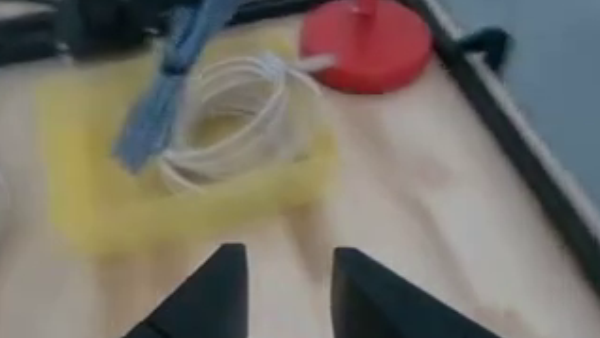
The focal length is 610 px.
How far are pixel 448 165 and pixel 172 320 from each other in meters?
0.567

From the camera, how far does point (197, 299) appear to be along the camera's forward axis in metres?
0.081

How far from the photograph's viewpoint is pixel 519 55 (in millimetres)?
2182

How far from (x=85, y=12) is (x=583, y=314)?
22.93 inches

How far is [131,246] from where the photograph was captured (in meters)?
0.538

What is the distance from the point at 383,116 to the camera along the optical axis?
662 millimetres

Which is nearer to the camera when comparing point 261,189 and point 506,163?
point 261,189

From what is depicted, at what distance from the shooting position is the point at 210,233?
55.6 cm

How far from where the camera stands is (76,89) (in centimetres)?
62.6

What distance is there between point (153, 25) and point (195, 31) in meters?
0.513

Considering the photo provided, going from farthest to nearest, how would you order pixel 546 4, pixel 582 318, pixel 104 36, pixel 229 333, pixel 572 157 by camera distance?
pixel 546 4 → pixel 572 157 → pixel 104 36 → pixel 582 318 → pixel 229 333

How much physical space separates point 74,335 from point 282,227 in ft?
0.663

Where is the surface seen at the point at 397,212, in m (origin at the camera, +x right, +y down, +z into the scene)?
(0.087, 0.040, 0.578)

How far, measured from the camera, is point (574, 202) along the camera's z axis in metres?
0.572

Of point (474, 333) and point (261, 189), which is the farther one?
point (261, 189)

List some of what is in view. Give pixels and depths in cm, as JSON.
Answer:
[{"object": "yellow bin", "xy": [185, 182], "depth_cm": 54.9}]

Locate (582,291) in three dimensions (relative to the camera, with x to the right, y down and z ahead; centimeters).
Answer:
(22.8, 10.0, 53.0)

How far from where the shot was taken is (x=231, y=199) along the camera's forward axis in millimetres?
536
